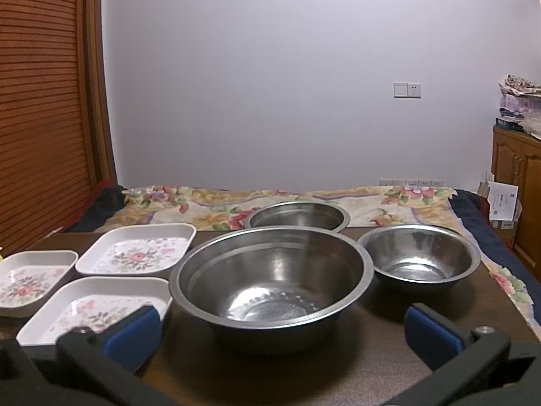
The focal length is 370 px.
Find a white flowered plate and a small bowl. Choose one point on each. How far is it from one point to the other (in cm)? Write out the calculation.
White flowered plate: at (17, 286), depth ≈ 40.2 cm
Small bowl: at (298, 214), depth ≈ 52.7 cm
Difference in the image plane ≈ 39.3 cm
Depth difference = 52.7 - 40.2 = 12.5 cm
Straight-line distance = sqrt(difference in the image plane^2 + depth difference^2) = sqrt(39.3^2 + 12.5^2) = 41.2 cm
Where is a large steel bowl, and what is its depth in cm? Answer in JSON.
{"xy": [273, 291], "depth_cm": 38.5}
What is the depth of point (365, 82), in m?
2.132
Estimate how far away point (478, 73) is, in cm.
200.5
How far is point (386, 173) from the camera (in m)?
2.319
